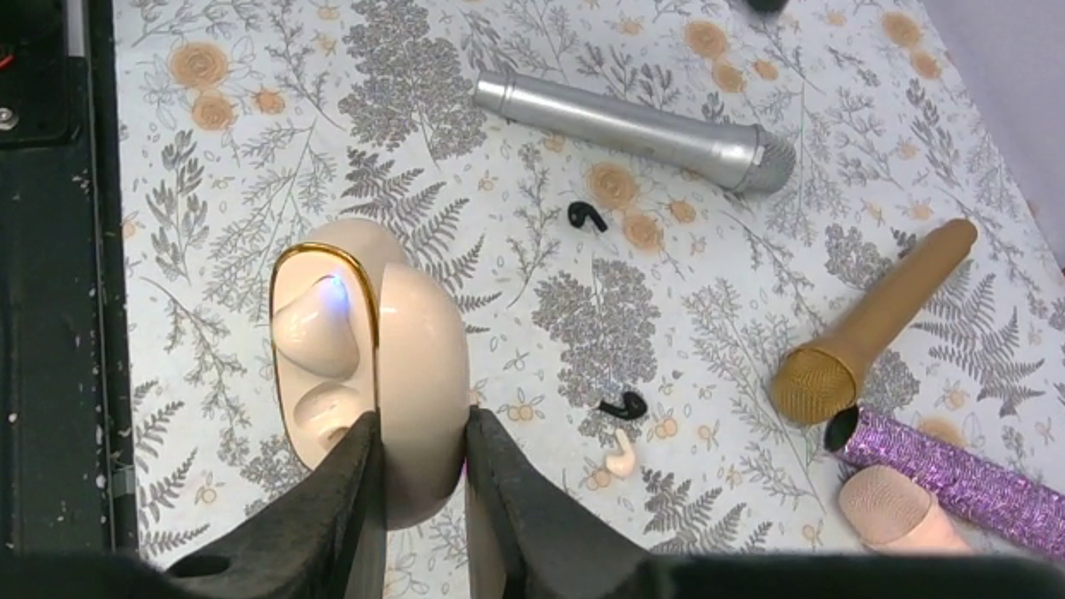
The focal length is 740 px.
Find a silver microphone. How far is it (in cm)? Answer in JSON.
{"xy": [738, 155], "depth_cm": 51.8}
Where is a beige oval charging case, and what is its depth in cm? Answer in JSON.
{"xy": [369, 335], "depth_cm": 13.7}
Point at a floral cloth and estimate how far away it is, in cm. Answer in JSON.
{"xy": [312, 26], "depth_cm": 54.3}
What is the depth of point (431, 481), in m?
0.136
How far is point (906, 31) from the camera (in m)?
0.659
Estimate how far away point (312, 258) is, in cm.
13.8
